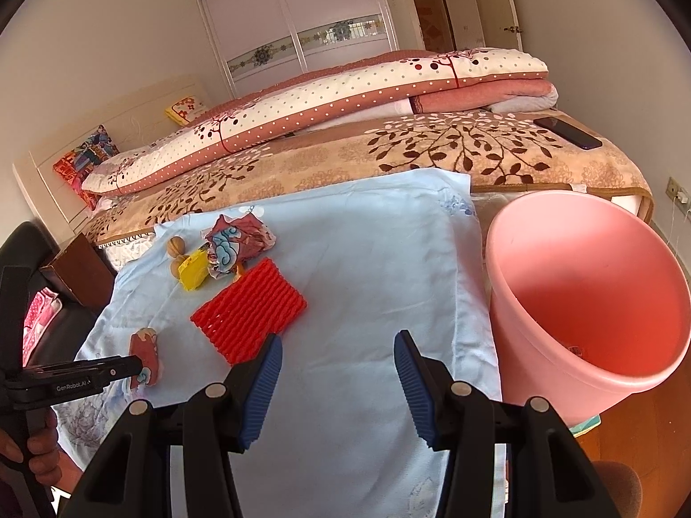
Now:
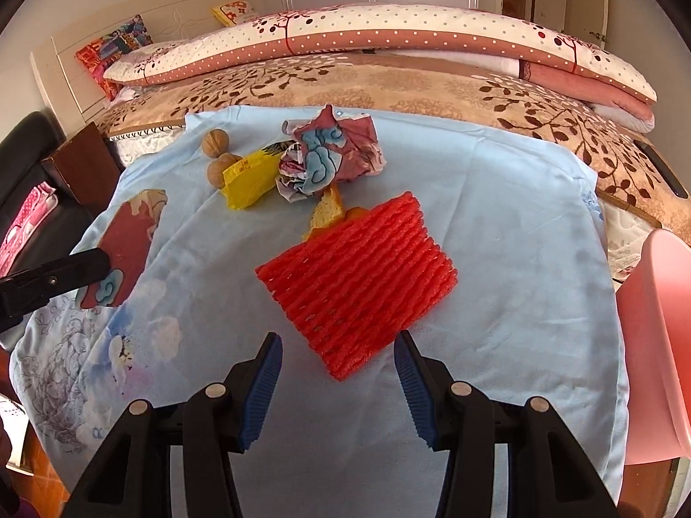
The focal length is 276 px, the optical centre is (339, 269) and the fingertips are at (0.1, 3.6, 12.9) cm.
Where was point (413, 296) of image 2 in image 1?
[277, 320]
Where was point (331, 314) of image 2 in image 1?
[232, 337]
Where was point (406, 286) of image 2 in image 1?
[272, 314]
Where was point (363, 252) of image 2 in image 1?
[240, 298]
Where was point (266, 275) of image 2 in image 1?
[195, 320]
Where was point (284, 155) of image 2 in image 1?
[209, 251]
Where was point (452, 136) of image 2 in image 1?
[328, 200]
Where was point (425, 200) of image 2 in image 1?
[299, 256]
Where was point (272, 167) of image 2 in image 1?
[205, 259]
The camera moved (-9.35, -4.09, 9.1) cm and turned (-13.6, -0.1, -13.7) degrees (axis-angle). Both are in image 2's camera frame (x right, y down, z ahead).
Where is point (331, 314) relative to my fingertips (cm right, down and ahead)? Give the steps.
In image 1: (232, 337)
Lens distortion: too large to triangulate
Estimated depth ≈ 12.5 cm
Right of the camera = (x − centre x) × depth / focal length = (331 − 339) × 12.5 / 276 = -0.4 cm
Down from the camera = (y − centre y) × depth / focal length = (314 − 269) × 12.5 / 276 = 2.0 cm
Offset = (right, down, depth) − fingertips = (-0.4, 2.0, 12.5) − (0.1, 3.6, 12.9) = (-0.5, -1.6, -0.4) cm
Would closing now pinch that exact spot? maybe
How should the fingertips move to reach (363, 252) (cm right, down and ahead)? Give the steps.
In image 1: (240, 298)
Lens distortion: too large to triangulate
Estimated depth ≈ 13.3 cm
Right of the camera = (x − centre x) × depth / focal length = (363 − 339) × 13.3 / 276 = 1.2 cm
Down from the camera = (y − centre y) × depth / focal length = (252 − 269) × 13.3 / 276 = -0.8 cm
Offset = (right, down, depth) − fingertips = (1.2, -0.8, 13.3) − (0.1, 3.6, 12.9) = (1.1, -4.4, 0.4) cm
Would closing now pinch that exact spot? no
